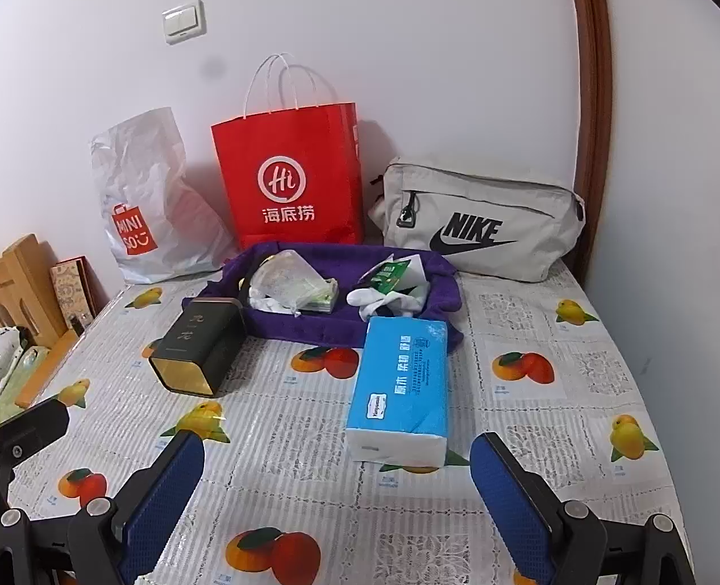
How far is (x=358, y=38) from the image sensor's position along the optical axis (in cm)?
53.4

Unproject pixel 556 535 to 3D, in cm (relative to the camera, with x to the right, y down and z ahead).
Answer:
(4.7, 5.4, 5.7)

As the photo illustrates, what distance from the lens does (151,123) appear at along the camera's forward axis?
453 millimetres

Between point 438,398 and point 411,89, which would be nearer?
point 438,398

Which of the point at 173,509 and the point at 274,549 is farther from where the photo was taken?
the point at 274,549

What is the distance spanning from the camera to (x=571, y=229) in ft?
1.820

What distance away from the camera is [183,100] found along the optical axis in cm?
59.0

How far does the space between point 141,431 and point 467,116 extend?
0.745 m

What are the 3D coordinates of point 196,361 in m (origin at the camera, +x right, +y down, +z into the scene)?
(-0.177, 0.072, 0.345)

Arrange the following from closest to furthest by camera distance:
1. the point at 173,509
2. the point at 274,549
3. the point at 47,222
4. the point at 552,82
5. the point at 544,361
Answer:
1. the point at 173,509
2. the point at 274,549
3. the point at 544,361
4. the point at 552,82
5. the point at 47,222

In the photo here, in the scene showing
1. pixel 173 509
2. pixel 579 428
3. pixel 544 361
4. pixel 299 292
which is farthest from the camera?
pixel 299 292

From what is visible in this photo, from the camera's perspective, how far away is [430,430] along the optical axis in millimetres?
270

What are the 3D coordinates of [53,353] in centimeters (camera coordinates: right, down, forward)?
(-92.3, 14.8, 74.4)

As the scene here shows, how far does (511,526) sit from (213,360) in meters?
0.368

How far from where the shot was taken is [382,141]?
0.644 meters

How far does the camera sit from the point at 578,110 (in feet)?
1.850

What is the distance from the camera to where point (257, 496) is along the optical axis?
0.270m

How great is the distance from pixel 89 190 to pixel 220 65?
472 mm

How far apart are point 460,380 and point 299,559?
257mm

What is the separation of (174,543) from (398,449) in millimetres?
227

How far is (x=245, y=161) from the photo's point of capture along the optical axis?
0.551m

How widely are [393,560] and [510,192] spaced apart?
536 mm
